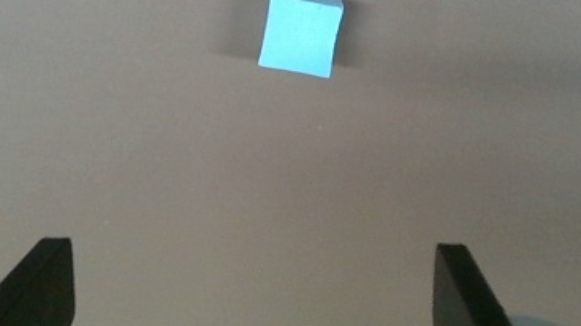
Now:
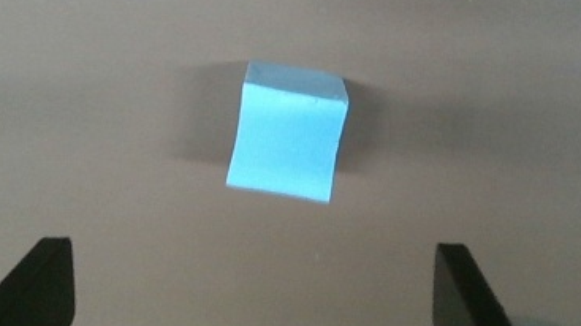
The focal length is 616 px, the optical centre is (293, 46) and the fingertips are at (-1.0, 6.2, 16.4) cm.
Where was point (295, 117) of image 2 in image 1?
[306, 19]
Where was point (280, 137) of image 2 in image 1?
[295, 32]
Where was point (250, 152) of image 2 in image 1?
[274, 44]
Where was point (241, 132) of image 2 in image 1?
[268, 31]
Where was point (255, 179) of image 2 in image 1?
[277, 62]
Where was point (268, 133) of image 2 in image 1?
[286, 30]
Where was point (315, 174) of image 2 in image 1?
[319, 58]
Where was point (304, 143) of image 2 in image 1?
[312, 36]
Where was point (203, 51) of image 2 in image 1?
out of view
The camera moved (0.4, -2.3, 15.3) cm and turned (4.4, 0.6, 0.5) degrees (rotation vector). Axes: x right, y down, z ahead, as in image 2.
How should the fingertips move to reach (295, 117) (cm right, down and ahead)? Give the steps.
In image 1: (306, 19)
Lens distortion: small
Corrected for the turn = (306, 19) rotated by (-4.4, -0.6, -0.5) degrees = (300, 66)
Parallax in y = 66 − 117 = -51 px
Pixels from centre = 66 − 46 = 20 px
Depth = (focal length × move down − pixels from centre × move ahead) / parallax = (616 × (-2.3) − 20 × 15.3) / (-51) = (-1416.8 − 306) / (-51) = -1722.8 / (-51) = 33.8 cm
Right of the camera = (x − centre x) × depth / focal length = (295 − 293) × 33.8 / 616 = 0.1 cm
Down from the camera = (y − centre y) × depth / focal length = (117 − 46) × 33.8 / 616 = 3.9 cm
Offset = (right, down, depth) − fingertips = (0.1, 3.9, 33.8) − (-1.0, 6.2, 16.4) = (1.1, -2.3, 17.4) cm
Between the fingers? no
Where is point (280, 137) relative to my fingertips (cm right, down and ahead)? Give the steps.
In image 1: (295, 32)
Lens distortion: small
Corrected for the turn = (295, 32) rotated by (-4.4, -0.6, -0.5) degrees = (289, 79)
Parallax in y = 79 − 137 = -58 px
Pixels from centre = 79 − 46 = 33 px
Depth = (focal length × move down − pixels from centre × move ahead) / parallax = (616 × (-2.3) − 33 × 15.3) / (-58) = (-1416.8 − 504.9) / (-58) = -1921.7 / (-58) = 33.1 cm
Right of the camera = (x − centre x) × depth / focal length = (280 − 293) × 33.1 / 616 = -0.7 cm
Down from the camera = (y − centre y) × depth / focal length = (137 − 46) × 33.1 / 616 = 4.9 cm
Offset = (right, down, depth) − fingertips = (-0.7, 4.9, 33.1) − (-1.0, 6.2, 16.4) = (0.3, -1.3, 16.7) cm
Between the fingers? no
